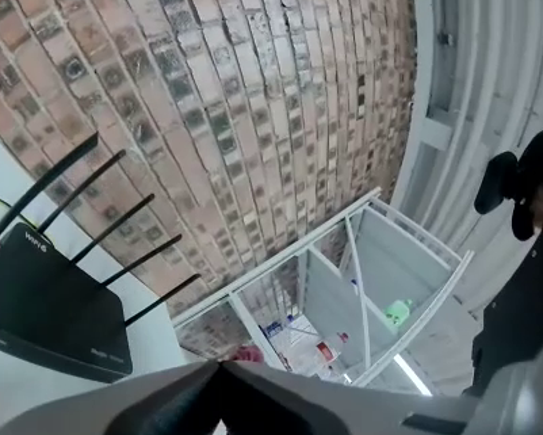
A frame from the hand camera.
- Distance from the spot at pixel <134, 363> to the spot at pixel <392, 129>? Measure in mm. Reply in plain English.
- Looks like 1466 mm.
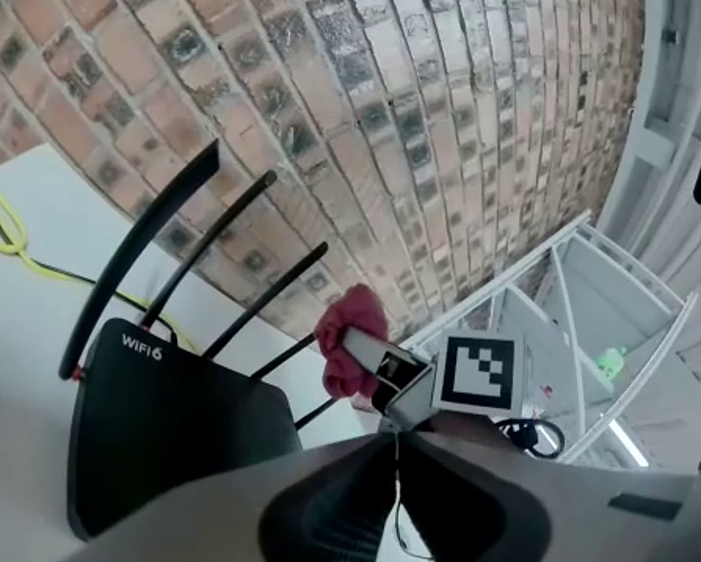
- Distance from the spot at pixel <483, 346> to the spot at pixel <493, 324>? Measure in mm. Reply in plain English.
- Looks like 1152 mm.
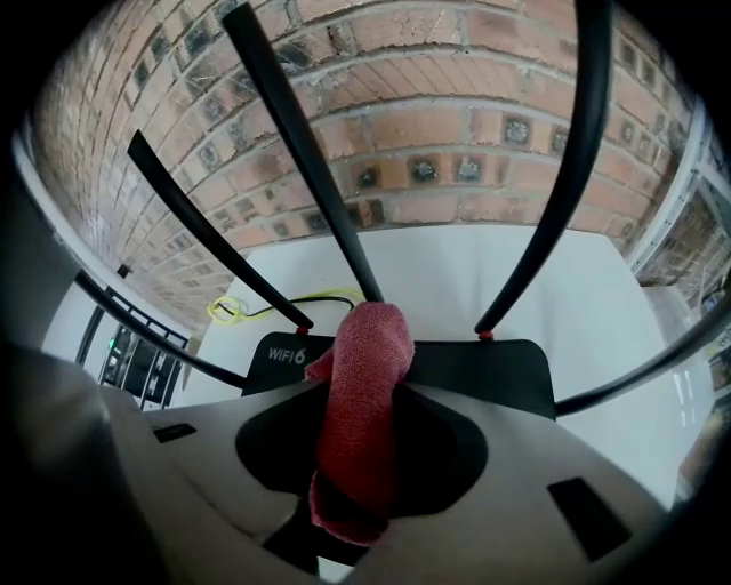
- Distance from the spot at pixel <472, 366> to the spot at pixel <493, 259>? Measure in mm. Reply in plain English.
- Looks like 176 mm.
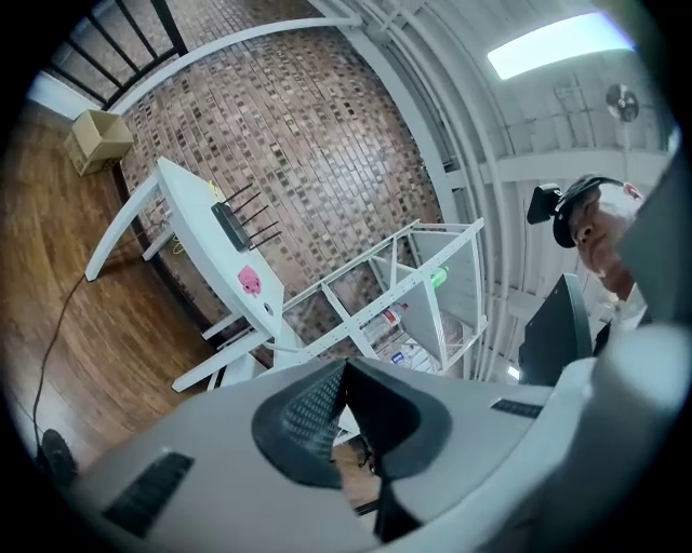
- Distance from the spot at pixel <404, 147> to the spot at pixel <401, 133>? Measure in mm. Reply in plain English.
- Looks like 142 mm.
